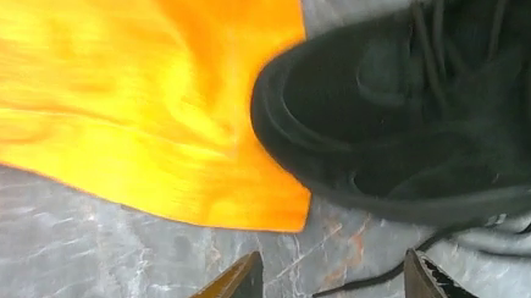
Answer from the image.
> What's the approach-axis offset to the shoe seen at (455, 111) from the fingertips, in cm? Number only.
6.5
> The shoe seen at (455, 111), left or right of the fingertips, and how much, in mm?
right 47
